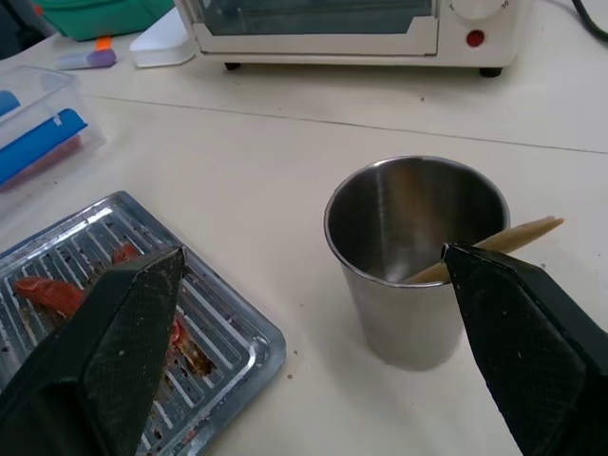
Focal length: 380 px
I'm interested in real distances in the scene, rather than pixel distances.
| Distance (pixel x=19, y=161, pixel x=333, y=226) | 34.1 cm |
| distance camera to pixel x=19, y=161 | 34.7 cm |
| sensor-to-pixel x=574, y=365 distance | 5.8 cm |
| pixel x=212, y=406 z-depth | 18.9 cm |
